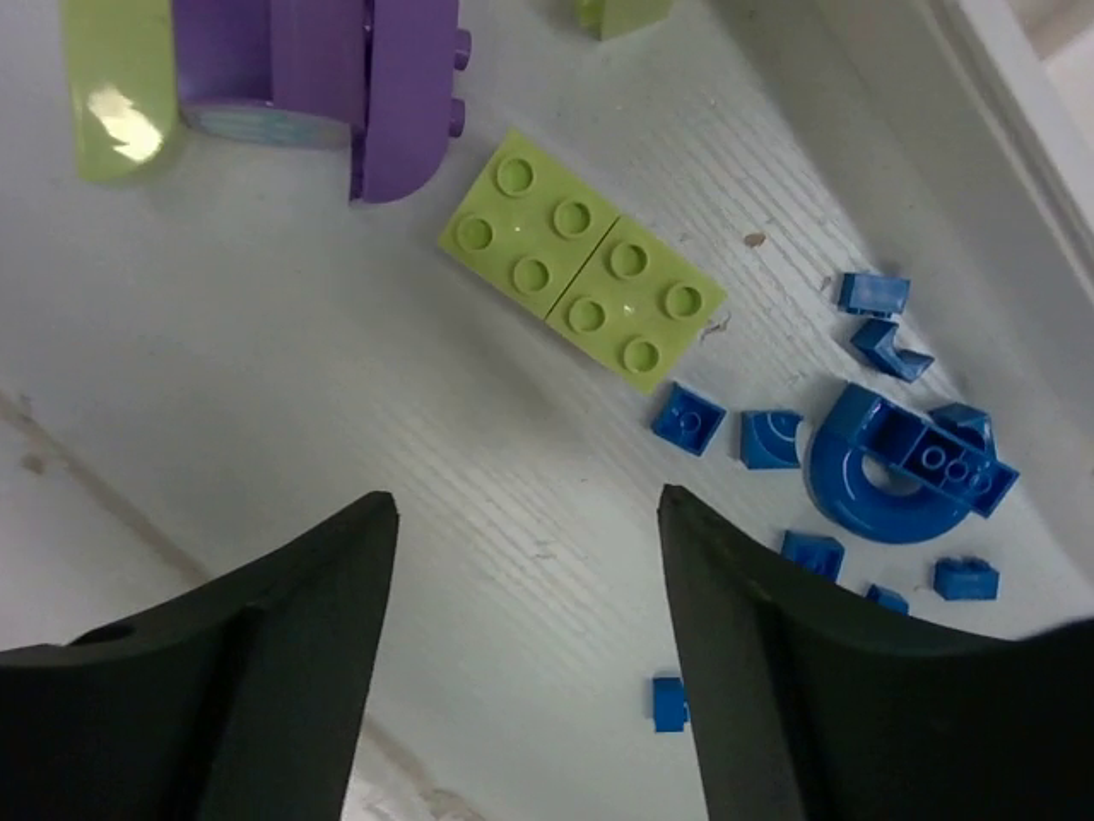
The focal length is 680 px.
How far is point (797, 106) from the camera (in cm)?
18.3
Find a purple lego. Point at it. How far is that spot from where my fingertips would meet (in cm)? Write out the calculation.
Where the fingertips would meet: at (526, 502), depth ~ 14.9 cm
Purple lego: at (276, 72), depth ~ 13.0 cm
Forward = object depth - fingertip depth = 13.0 - 14.9 = -1.9 cm
Right of the fingertips ~ -4.8 cm
Down from the fingertips ~ -8.6 cm
Straight-line distance = sqrt(forward**2 + right**2 + down**2) = sqrt((-1.9)**2 + (-4.8)**2 + (-8.6)**2) = 10.0 cm
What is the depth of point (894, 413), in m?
0.19
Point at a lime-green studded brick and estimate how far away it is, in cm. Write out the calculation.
Location: (640, 303)
Edge pixels: (597, 360), (676, 253)
Size in the image = sqrt((676 - 597)**2 + (360 - 253)**2) = 133 px
Real size ~ 3.1 cm
Depth = focal length * real size / size in the image = 680 * 3.1 / 133 = 15.8 cm
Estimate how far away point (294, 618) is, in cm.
9.1
